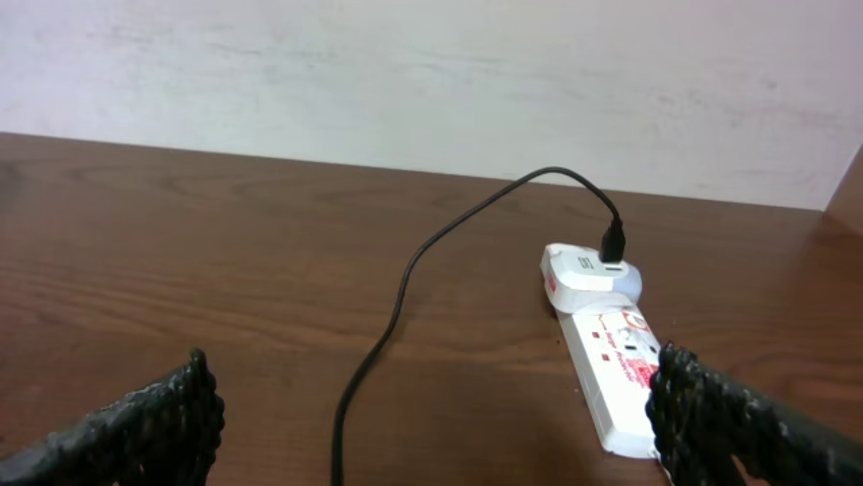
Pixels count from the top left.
**Give the true size of the white adapter @ (591,288) along its longest axis. Report lengths in inches. Round it.**
6 in

**1 in wide hole, the white adapter @ (591,288) pass or not**
nope

**The white adapter @ (591,288) — depth (inches)? Round it.**
13 in

